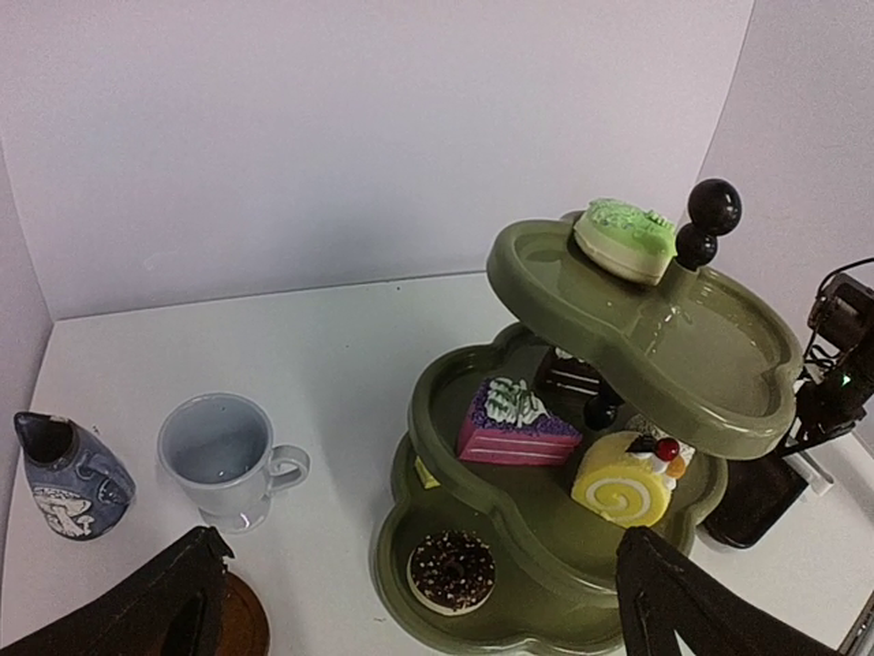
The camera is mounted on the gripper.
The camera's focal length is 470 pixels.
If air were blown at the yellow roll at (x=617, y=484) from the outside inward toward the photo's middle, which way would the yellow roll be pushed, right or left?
left

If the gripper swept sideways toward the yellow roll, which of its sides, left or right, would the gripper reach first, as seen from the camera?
left

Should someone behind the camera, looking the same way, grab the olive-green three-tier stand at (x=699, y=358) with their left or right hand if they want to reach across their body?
left

